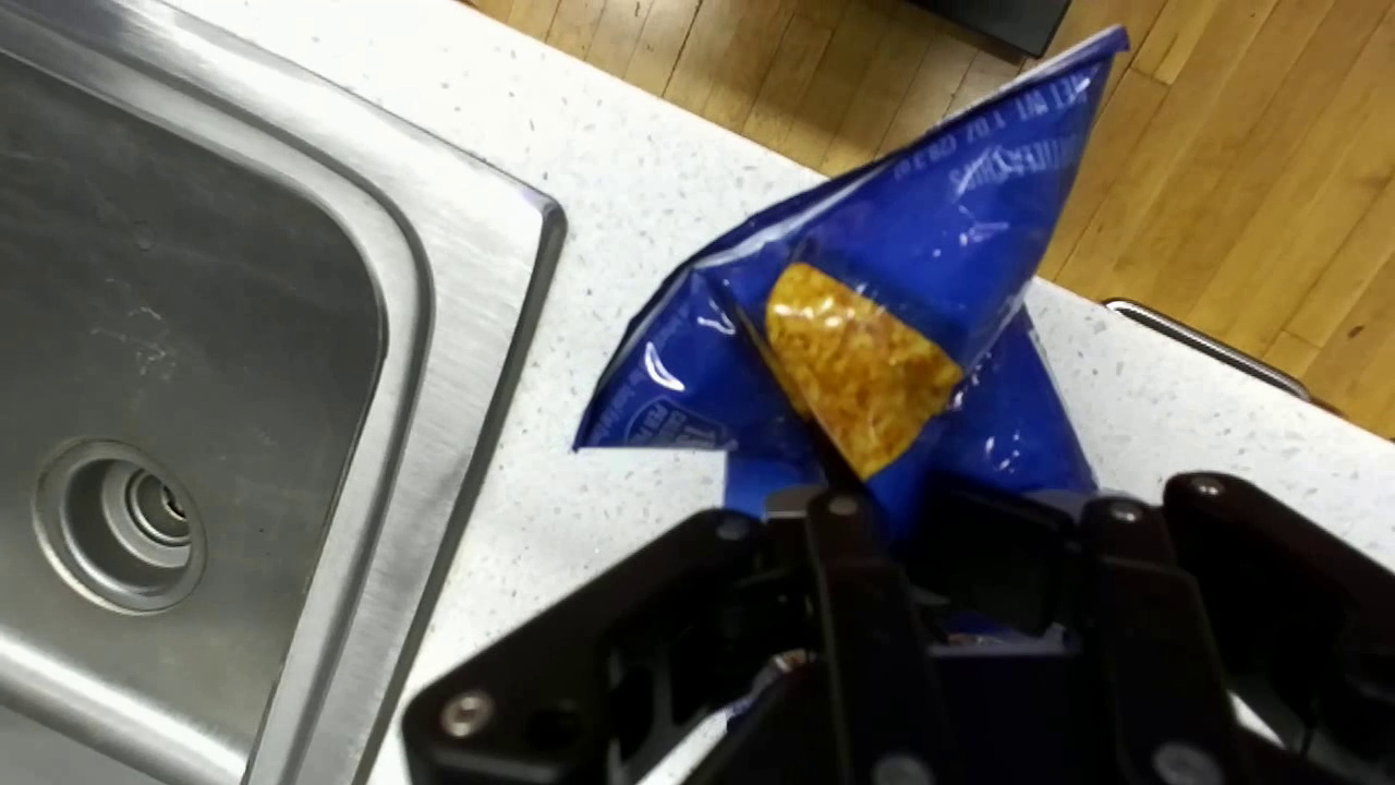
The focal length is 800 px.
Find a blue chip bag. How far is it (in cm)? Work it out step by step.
Pixel: (874, 274)
Endpoints: (821, 185), (974, 476)
Size in the image = sqrt((974 - 821)^2 + (476 - 185)^2) = 329 px
True size: about 6.0 cm
Depth = focal length * true size / size in the image = 800 * 6.0 / 329 = 14.6 cm
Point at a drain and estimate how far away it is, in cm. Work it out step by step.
Pixel: (118, 527)
Endpoints: (52, 460), (186, 595)
Size in the image = sqrt((186 - 52)^2 + (595 - 460)^2) = 190 px
True size: about 11.4 cm
Depth = focal length * true size / size in the image = 800 * 11.4 / 190 = 48.0 cm
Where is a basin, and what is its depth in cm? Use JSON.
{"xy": [278, 265], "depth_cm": 41.8}
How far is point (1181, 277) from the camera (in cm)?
104.2
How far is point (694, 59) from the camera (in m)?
1.050
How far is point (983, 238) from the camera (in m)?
0.130
